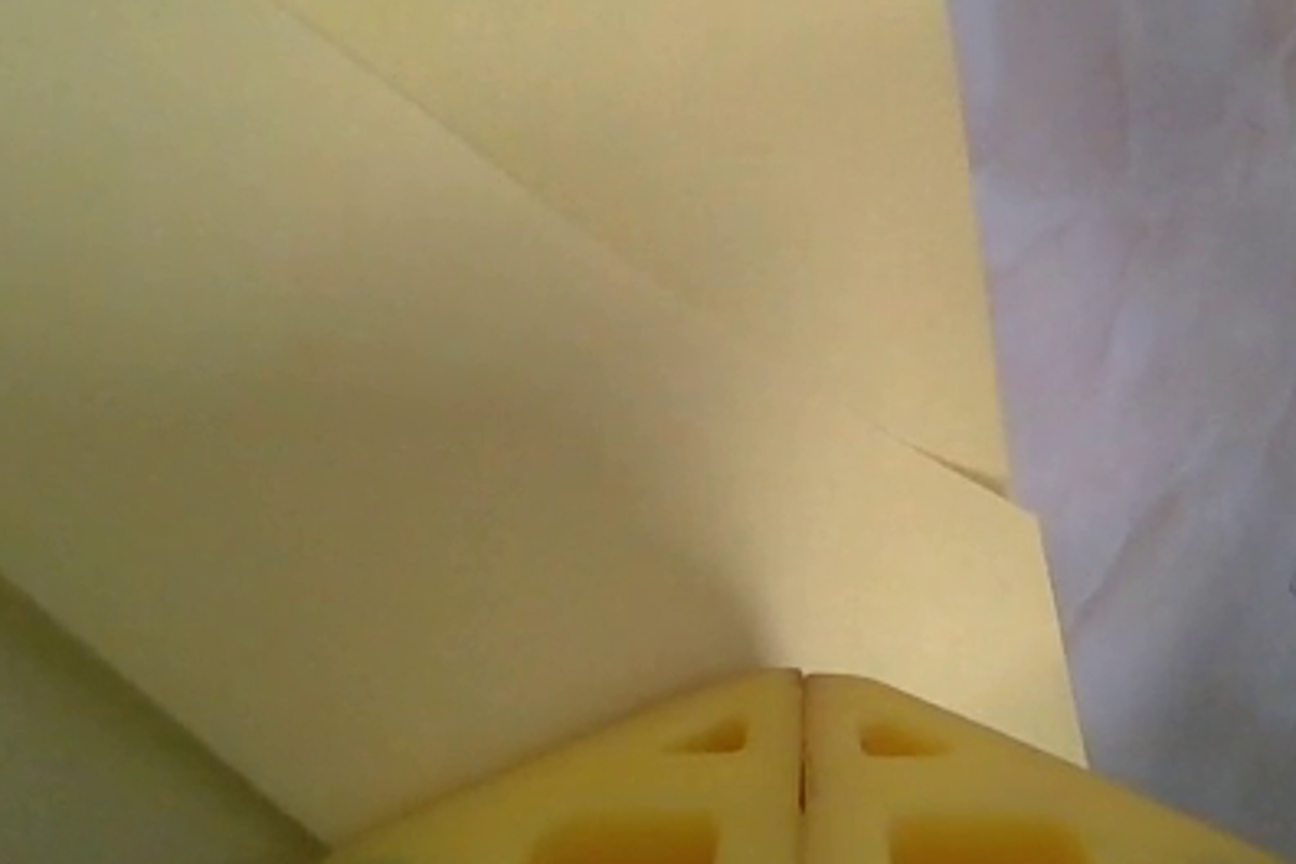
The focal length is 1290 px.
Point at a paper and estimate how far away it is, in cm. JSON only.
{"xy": [378, 472], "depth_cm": 7.3}
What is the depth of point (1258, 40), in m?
0.14
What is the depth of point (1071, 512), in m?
0.12
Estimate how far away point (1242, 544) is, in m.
0.15
